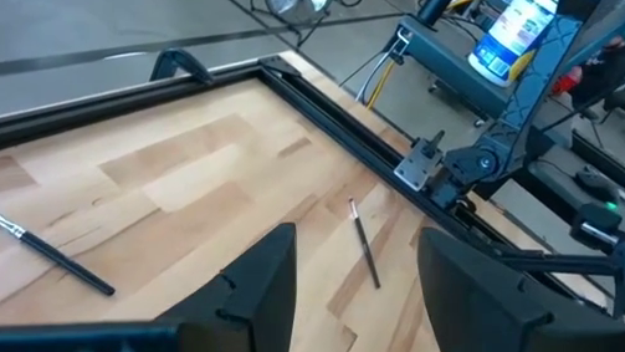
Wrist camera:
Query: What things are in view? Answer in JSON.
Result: ["wooden tabletop", "paintbrushes", "black gripper fingers", "black metal rails", "clamp", "container with a blue and white label", "cables", "computer mouse", "floor"]
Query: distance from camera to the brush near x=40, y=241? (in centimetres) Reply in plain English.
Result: Looking through the camera, the brush near x=40, y=241 is about 32.3 cm away.
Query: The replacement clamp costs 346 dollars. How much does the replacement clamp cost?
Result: The replacement clamp costs 346 dollars.
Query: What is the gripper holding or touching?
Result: The gripper isn't holding or touching anything.
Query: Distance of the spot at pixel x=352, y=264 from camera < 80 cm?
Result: yep
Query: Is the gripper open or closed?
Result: The gripper is open.
